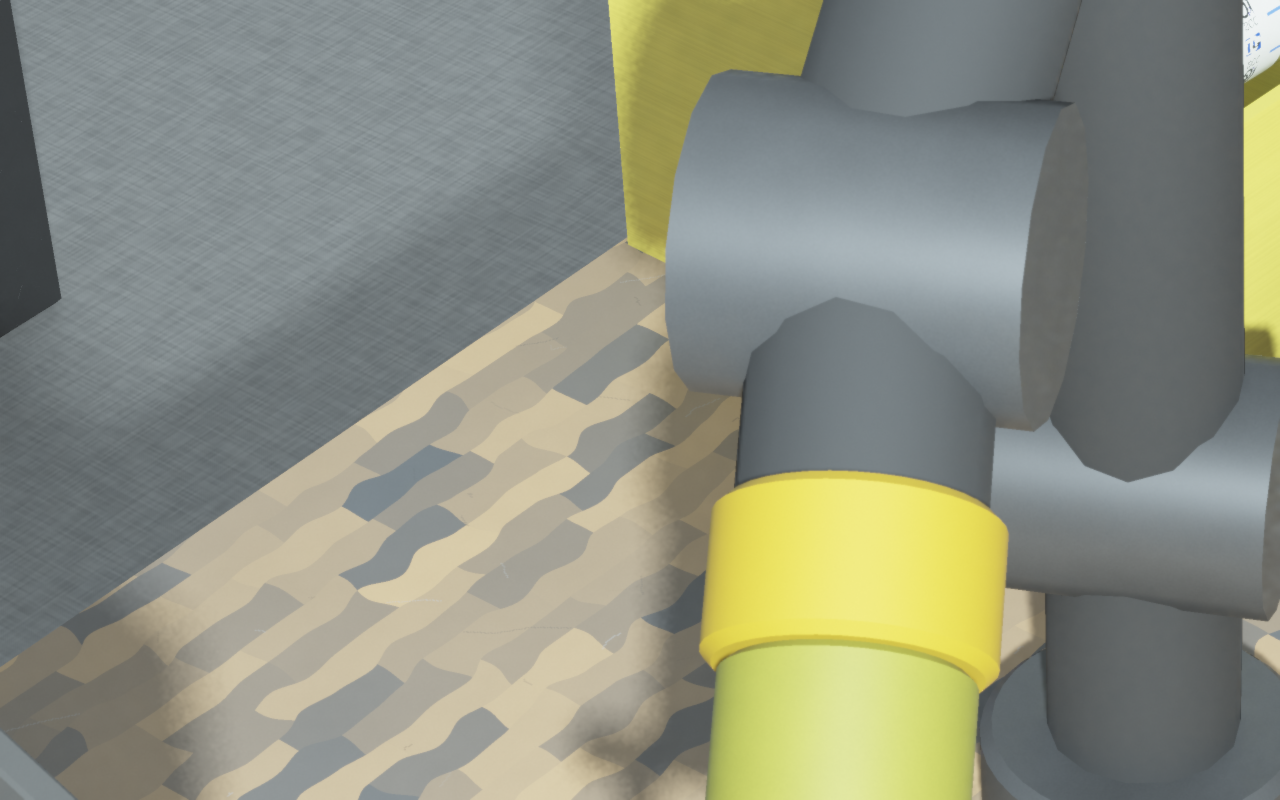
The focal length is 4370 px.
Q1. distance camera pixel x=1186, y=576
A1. Looks like 1.35 metres.

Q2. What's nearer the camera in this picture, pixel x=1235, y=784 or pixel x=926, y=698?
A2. Pixel x=926, y=698 is nearer the lens.

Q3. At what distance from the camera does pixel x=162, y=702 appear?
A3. Pixel x=162, y=702 sits about 1.54 metres away.

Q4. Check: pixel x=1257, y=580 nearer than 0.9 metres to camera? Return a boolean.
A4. false

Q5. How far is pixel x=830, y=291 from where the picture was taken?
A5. Roughly 1.06 metres.

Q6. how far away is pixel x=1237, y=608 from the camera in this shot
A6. Depth: 1.36 metres.

